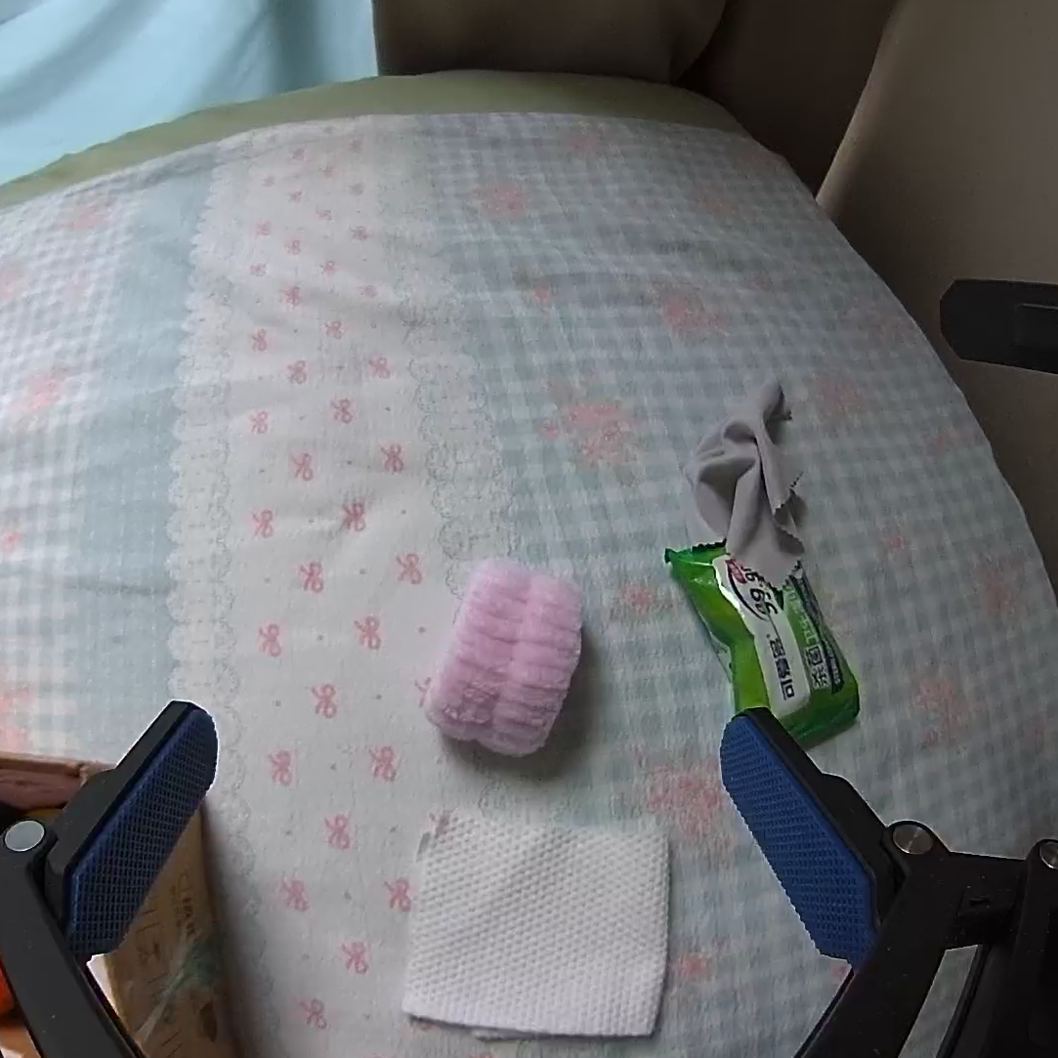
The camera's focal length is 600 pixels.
Prompt: If this photo were rotated 90 degrees counterclockwise, would the green wet-wipe pack end up nearer the top or bottom?
Response: top

Prompt: If a pointer landed on the pink fuzzy roll when it was meant for the green wet-wipe pack, which direction would correct it, left or right?
Response: right

Prompt: If the goal is to get the crumpled grey cloth near (745, 479) nearer the photo's vertical midline, should I tap its left or right side?
Response: right

